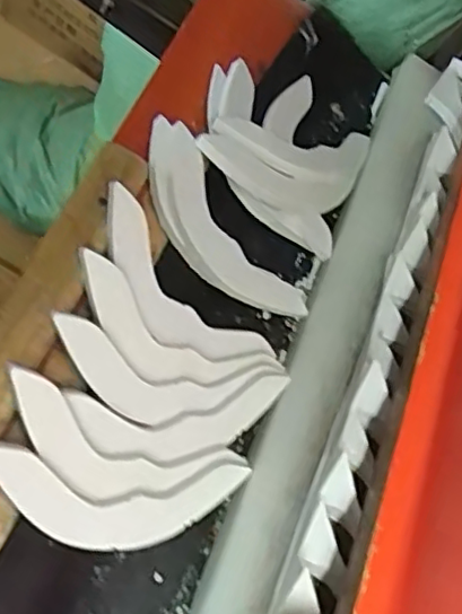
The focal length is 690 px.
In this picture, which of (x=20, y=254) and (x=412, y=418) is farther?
(x=20, y=254)

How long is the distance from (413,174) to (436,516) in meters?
0.370

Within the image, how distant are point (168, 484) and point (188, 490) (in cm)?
1.7

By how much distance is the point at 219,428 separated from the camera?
1.752 ft

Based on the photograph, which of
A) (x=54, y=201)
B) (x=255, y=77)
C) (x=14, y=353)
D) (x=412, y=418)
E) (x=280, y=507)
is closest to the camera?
(x=14, y=353)

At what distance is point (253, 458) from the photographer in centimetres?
54.8

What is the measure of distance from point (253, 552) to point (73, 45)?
4.782ft

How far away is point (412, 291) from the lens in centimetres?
61.1

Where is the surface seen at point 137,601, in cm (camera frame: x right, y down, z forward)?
(-6.2, 20.0, 49.2)

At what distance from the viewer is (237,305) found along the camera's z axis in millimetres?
584

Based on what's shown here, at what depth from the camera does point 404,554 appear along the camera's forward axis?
2.490 feet

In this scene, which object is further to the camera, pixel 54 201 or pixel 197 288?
pixel 54 201

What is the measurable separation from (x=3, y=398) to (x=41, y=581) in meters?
0.122

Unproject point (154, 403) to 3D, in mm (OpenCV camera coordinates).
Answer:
(-54, 69, 509)

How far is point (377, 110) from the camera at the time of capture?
29.02 inches

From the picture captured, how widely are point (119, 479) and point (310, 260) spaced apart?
26.8cm

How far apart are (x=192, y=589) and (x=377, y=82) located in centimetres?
54.0

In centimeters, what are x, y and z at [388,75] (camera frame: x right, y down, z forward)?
(17.8, -26.4, 75.0)

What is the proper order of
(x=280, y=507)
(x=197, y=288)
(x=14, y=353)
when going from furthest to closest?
(x=197, y=288)
(x=280, y=507)
(x=14, y=353)

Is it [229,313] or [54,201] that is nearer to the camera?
[229,313]

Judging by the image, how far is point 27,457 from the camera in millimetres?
445

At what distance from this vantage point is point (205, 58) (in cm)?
65.6

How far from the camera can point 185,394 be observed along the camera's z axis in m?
0.523
